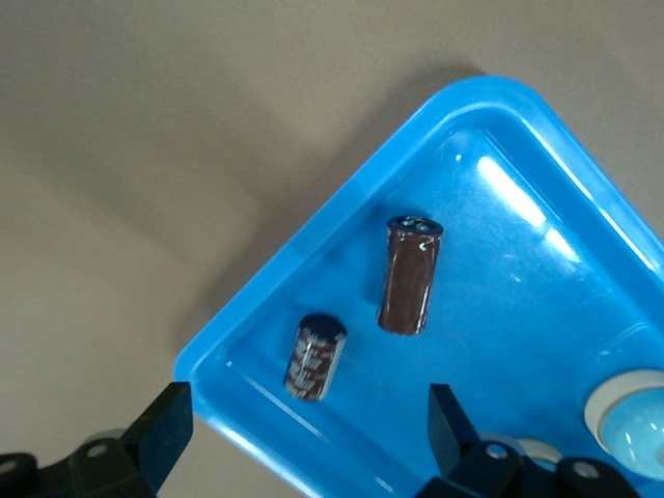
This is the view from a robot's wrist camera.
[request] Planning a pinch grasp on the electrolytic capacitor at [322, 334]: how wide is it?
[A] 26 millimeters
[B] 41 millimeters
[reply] [A] 26 millimeters
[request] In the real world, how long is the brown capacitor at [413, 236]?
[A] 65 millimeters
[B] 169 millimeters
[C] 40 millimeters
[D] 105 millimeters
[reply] [A] 65 millimeters
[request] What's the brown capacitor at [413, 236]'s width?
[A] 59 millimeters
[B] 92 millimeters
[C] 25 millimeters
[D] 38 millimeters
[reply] [C] 25 millimeters
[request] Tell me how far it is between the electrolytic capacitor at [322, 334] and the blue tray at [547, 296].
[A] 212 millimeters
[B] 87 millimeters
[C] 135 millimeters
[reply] [C] 135 millimeters
